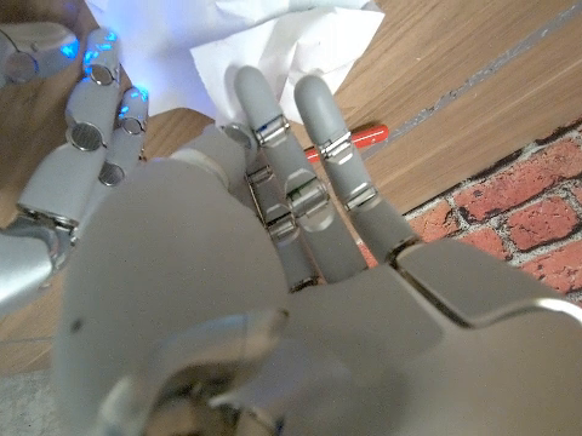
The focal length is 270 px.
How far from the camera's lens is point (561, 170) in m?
0.449

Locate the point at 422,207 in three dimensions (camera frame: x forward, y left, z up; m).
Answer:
(0.531, -0.250, 0.017)

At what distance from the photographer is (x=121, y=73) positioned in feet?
0.517

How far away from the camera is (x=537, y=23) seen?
25.3cm

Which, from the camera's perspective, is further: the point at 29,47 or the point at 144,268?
the point at 29,47

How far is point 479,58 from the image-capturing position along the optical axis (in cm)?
26.2

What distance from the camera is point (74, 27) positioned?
0.436 ft

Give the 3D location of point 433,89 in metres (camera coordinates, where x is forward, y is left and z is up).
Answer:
(0.273, -0.138, 0.115)

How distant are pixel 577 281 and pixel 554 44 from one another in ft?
1.037

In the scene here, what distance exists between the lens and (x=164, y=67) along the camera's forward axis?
0.162 metres

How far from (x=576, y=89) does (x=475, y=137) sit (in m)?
0.131

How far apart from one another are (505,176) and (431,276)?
538 millimetres

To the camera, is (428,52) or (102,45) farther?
(428,52)

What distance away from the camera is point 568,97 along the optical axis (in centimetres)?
38.8

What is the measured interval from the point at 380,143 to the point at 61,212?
297mm

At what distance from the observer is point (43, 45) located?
0.117 m

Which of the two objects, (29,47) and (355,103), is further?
(355,103)
